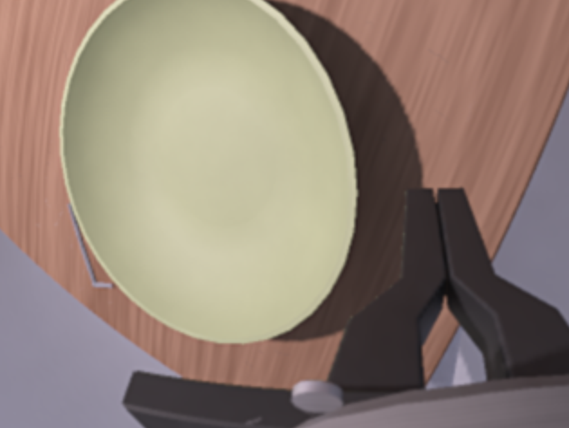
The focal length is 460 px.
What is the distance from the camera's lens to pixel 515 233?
87.4 centimetres

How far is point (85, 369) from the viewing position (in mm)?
1802

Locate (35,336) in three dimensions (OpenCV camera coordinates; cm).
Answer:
(-120.9, 61.6, 195.0)

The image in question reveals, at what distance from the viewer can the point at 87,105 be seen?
0.831 ft

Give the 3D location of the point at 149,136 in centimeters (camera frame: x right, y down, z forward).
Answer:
(-8.3, -4.4, 26.7)

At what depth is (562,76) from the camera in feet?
0.535

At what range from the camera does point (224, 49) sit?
222mm

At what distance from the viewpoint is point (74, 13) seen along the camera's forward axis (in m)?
0.277

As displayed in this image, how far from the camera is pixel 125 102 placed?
0.258 metres

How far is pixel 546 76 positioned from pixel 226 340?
0.205m

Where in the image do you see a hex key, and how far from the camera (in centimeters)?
(83, 251), 33.5 centimeters

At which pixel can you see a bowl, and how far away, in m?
[208,159], 0.252 m

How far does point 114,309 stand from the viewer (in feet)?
1.126
